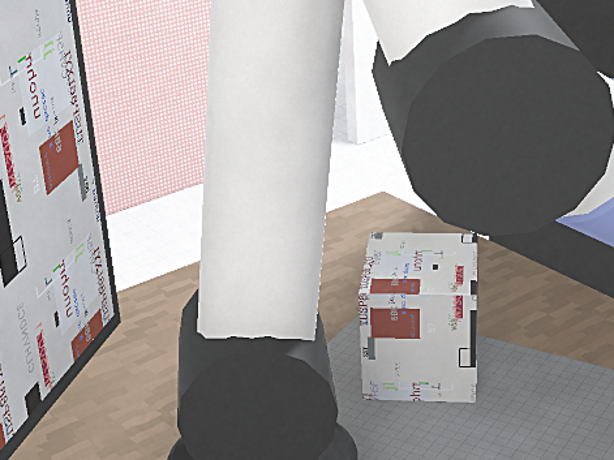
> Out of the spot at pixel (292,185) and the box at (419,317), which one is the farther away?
box at (419,317)
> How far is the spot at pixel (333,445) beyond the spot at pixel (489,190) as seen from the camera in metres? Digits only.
0.242
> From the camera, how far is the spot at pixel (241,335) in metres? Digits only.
0.695
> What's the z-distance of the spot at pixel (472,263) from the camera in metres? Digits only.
0.866
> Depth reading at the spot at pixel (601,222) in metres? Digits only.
0.598
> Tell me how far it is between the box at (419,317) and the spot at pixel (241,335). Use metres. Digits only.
0.183
